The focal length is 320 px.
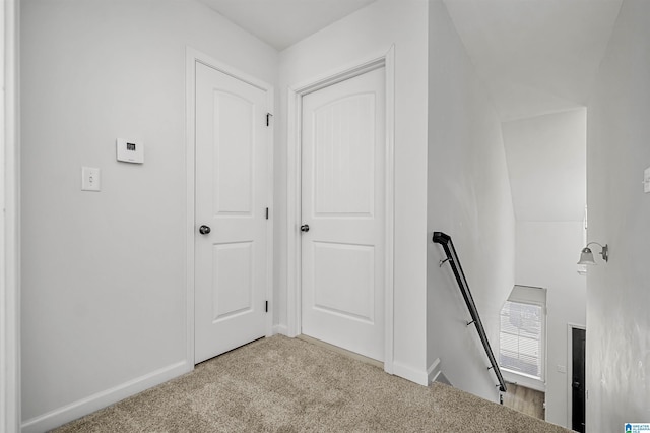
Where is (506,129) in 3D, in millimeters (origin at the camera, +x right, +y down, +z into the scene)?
(2676, -1282, 4664)

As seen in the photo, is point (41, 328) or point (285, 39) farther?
point (285, 39)

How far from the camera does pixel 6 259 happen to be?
1185 mm

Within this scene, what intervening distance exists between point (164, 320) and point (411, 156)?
182 centimetres

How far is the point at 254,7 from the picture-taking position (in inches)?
85.7

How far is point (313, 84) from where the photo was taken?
248cm

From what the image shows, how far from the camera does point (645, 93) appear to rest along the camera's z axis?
156cm

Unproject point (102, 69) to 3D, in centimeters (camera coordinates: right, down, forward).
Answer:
(-117, -77, 165)

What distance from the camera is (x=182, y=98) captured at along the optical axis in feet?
6.62

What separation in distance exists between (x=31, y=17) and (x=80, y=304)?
53.0 inches

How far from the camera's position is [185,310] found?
203 cm

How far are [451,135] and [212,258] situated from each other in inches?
77.2

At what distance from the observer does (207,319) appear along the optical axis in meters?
2.17

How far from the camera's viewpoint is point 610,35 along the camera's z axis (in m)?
2.41

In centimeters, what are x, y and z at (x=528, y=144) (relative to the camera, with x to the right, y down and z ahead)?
(304, -107, 472)

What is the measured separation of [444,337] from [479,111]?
2.33 metres

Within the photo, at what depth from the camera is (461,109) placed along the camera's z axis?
8.64 feet

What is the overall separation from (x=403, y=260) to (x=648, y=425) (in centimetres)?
125

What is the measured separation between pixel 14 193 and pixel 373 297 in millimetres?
1971

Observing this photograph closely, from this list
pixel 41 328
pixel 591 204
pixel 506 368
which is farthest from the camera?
pixel 506 368

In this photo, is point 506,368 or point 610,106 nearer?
point 610,106

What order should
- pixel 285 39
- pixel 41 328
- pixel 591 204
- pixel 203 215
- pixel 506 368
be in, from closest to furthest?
pixel 41 328 → pixel 203 215 → pixel 285 39 → pixel 591 204 → pixel 506 368
